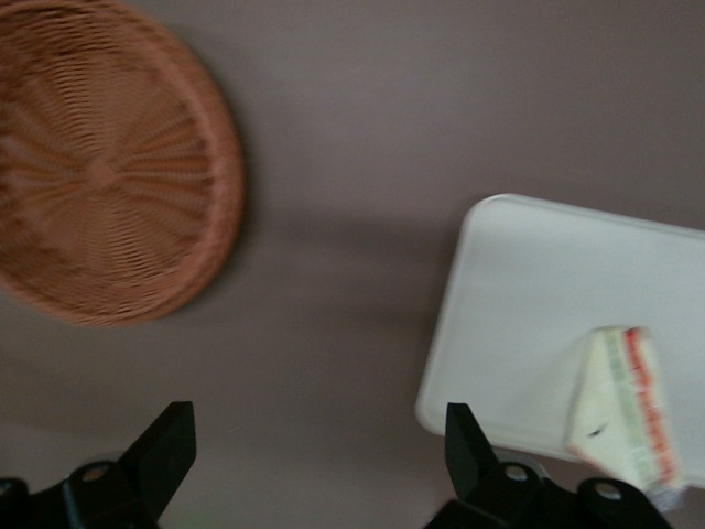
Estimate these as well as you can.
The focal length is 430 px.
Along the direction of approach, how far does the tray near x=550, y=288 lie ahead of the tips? 26.0 cm in the pointing direction.
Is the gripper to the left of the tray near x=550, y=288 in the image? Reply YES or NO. YES
